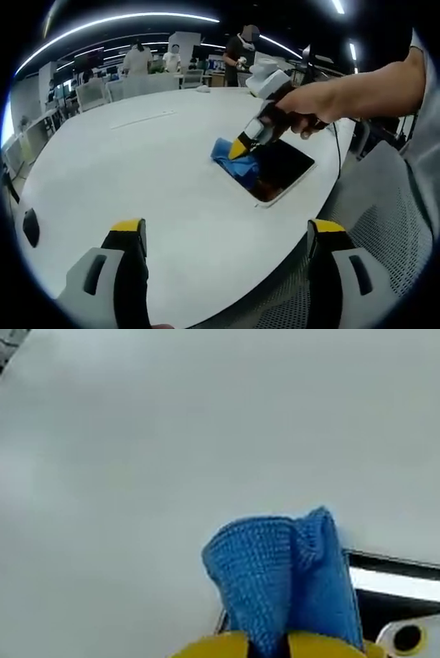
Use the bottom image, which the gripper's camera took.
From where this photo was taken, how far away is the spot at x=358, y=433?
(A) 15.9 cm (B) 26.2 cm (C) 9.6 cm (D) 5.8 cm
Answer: (A) 15.9 cm
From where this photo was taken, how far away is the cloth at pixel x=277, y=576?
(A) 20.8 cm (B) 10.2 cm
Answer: (B) 10.2 cm
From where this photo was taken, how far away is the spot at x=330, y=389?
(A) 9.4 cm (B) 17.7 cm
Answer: (B) 17.7 cm
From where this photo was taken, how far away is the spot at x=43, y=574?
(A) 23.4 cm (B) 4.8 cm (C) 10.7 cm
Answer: (A) 23.4 cm
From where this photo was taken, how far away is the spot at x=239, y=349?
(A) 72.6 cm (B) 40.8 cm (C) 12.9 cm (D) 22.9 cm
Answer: (D) 22.9 cm
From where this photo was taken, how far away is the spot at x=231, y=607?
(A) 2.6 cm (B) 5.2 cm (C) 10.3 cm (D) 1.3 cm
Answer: (C) 10.3 cm
